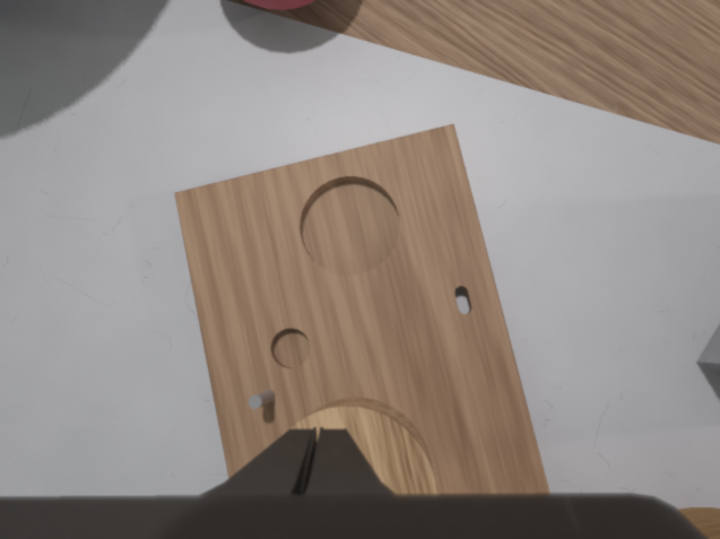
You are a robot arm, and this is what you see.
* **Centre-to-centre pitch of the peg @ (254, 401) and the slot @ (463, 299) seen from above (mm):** 75
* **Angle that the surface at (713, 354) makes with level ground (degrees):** 90
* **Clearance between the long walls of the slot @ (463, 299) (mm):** 5
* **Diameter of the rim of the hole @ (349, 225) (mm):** 36
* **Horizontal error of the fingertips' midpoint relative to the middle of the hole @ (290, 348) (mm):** 29
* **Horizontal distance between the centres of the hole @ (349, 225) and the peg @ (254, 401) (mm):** 66
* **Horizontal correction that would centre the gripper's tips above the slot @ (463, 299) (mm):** 59
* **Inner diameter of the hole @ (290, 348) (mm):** 14
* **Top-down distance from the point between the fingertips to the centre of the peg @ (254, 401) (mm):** 26
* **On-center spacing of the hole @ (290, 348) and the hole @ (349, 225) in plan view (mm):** 48
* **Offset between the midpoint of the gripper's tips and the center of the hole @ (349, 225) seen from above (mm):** 67
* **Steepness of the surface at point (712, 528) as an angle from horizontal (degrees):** 85
